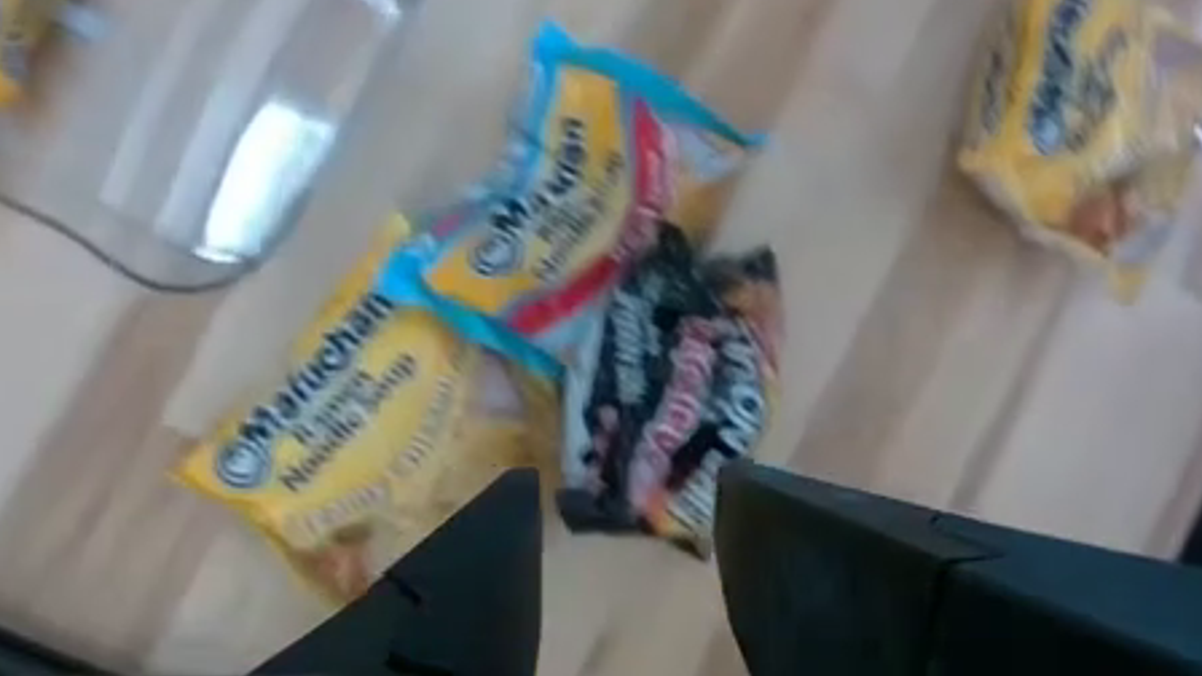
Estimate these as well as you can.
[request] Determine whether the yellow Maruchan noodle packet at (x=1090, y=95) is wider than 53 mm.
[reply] Yep
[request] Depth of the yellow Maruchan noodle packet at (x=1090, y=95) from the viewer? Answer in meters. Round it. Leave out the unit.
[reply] 0.39
